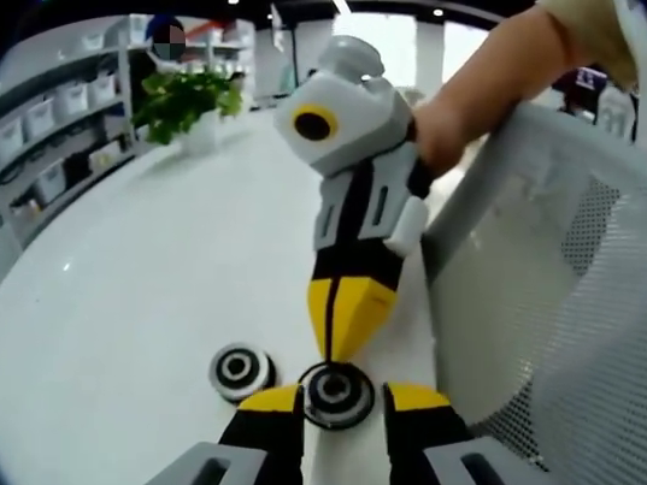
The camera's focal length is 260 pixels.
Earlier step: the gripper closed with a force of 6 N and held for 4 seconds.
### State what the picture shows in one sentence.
The picture shows a hand-held gripper with yellow tips touching one of two round black and silver parts on a white table, next to a grey mesh-sided container.

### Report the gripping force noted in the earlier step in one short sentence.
The gripping force was 6 N.

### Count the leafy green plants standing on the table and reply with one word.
One

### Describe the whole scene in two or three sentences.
A hand holds a grey and white gripper with yellow and black tips over a round black and silver part on a white table, with a similar part beside it. Another pair of yellow-tipped jaws reaches in from the bottom edge, and a grey mesh-sided container stands on the right. Behind the table are a leafy green plant and shelves holding white bins.

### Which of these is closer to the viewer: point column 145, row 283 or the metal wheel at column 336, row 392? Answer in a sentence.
It looks like the metal wheel at column 336, row 392 is nearer.

